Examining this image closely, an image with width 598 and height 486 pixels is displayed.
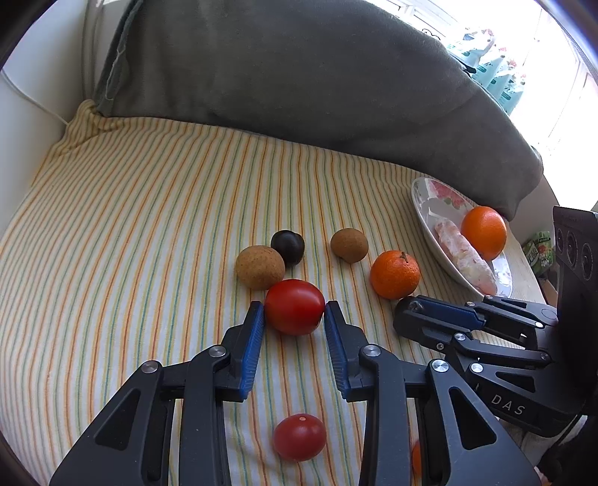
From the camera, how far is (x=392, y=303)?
157mm

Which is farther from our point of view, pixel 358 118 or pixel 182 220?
pixel 358 118

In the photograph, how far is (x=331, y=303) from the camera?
117mm

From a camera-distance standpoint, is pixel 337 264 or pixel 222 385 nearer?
pixel 222 385

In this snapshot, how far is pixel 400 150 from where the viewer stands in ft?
0.869

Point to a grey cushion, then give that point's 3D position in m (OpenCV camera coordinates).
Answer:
(299,75), at (0.005, -0.172, 0.182)

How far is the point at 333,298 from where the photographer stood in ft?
0.480

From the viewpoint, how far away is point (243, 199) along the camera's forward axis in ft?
0.576

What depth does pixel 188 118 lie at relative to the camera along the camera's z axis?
0.693 feet

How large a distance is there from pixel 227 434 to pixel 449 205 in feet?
1.091

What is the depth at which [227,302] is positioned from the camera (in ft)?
0.411

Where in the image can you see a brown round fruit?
[260,267]

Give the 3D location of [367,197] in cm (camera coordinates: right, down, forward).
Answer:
(7.6, -5.3, 22.8)

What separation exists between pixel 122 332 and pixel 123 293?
0.95 inches

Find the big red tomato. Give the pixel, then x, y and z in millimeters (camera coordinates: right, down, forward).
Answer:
(294, 307), at (0, 29, 111)

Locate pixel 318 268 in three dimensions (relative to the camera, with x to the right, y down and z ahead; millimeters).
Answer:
(16, 14, 158)

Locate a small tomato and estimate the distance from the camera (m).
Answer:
(299,436), 0.074 m

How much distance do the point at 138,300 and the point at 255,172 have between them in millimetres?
145

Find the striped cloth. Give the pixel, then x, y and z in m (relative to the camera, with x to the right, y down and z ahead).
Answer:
(150, 224), at (-0.101, -0.016, 0.138)

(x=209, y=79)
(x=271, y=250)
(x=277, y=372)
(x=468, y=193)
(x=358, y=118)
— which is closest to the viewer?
(x=277, y=372)

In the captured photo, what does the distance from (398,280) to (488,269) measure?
4.44 inches

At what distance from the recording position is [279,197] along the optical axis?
189 mm
